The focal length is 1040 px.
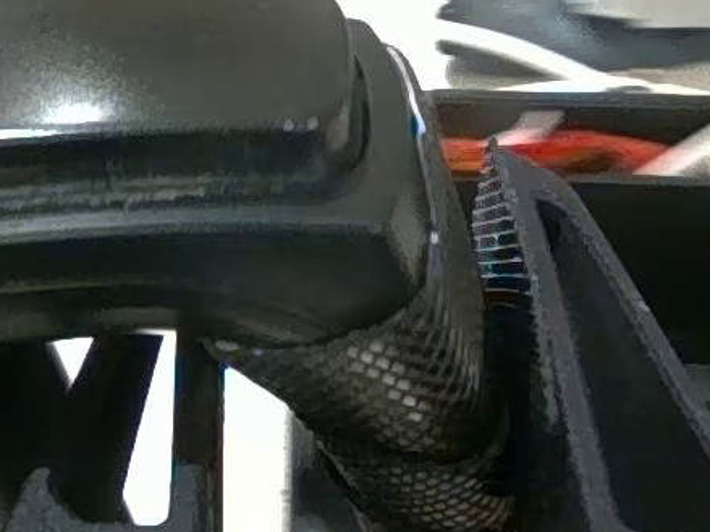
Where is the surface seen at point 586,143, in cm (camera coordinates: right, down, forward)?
(8.0, -4.3, 37.0)

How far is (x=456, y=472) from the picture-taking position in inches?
3.85

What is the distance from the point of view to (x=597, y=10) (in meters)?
0.56

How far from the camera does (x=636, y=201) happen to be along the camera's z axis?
354 mm

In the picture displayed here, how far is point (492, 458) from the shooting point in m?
0.10

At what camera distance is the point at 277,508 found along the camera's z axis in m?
0.35

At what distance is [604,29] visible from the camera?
0.57 meters

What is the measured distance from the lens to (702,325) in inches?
14.43

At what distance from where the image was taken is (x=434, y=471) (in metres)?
0.10

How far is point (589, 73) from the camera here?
1.751 feet
